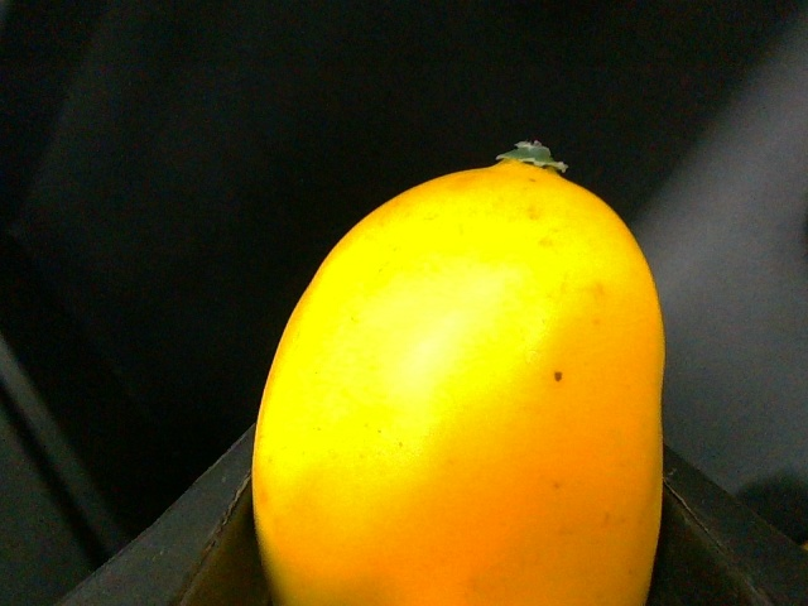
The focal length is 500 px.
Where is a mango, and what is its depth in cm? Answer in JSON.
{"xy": [467, 404], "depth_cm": 5.9}
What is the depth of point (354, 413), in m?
0.06
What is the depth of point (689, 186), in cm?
25.5
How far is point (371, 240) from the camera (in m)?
0.07
